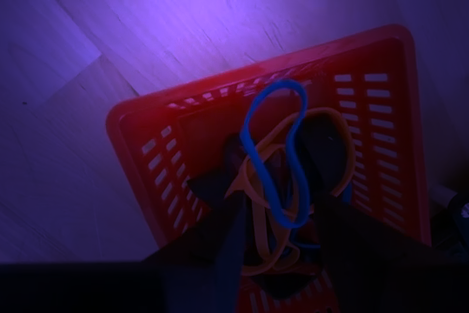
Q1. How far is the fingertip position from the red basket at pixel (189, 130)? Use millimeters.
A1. 72

